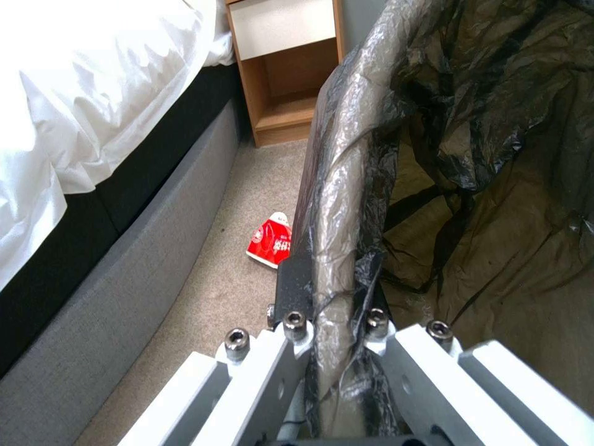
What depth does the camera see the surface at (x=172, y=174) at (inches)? 27.2 in
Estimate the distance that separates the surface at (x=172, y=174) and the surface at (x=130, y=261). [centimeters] 19.8 cm
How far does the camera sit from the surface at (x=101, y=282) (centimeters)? 49.6 cm
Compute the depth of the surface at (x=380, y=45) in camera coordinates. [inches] 5.0 in
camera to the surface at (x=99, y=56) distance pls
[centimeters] 51.3 cm
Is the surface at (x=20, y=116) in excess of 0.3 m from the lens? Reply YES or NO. YES
